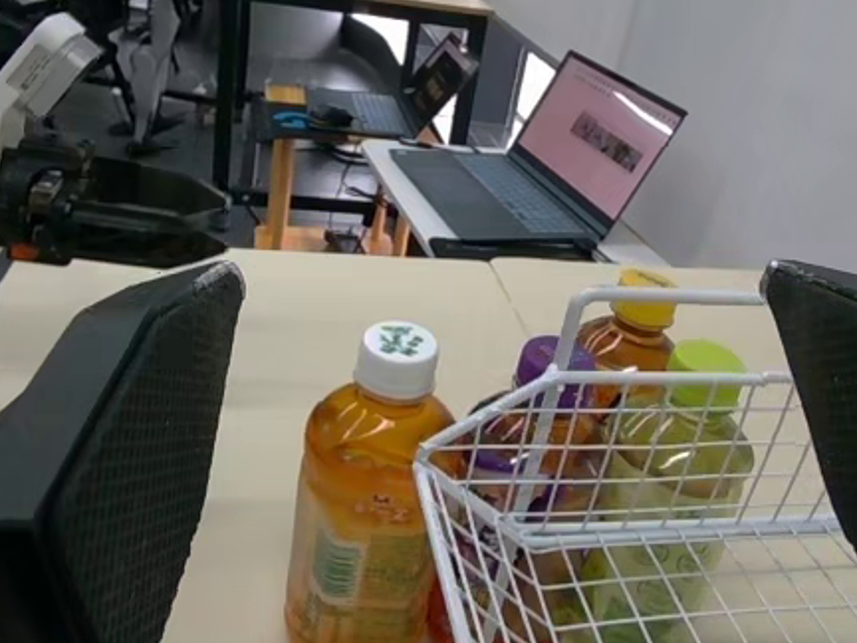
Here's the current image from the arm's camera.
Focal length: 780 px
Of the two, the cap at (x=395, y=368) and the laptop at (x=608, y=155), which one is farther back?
the laptop
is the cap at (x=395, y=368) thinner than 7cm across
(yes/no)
yes
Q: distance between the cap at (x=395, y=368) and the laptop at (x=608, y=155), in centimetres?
102cm
